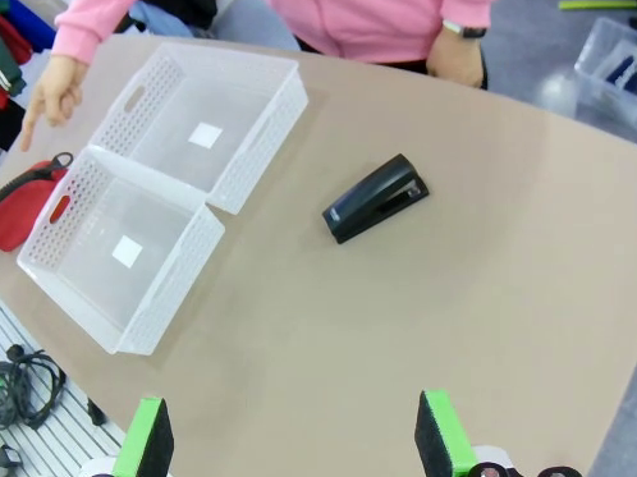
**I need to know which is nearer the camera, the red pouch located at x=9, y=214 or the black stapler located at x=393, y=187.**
The black stapler.

